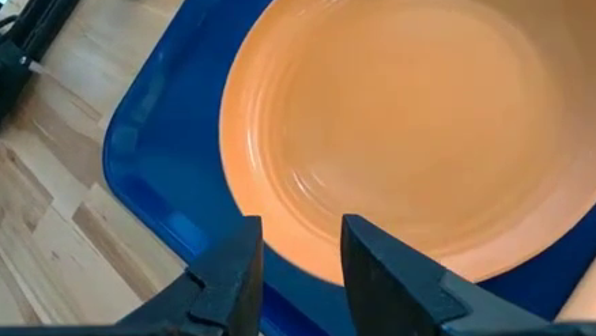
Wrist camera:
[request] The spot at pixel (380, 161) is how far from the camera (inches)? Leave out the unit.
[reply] 11.9
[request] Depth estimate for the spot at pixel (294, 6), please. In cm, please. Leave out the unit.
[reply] 34.5
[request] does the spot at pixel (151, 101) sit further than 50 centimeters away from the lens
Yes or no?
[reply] no
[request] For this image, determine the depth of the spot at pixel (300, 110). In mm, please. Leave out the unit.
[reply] 339
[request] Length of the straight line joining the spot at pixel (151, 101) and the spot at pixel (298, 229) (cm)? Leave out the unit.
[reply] 21.7
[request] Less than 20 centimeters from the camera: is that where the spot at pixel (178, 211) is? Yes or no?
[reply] no
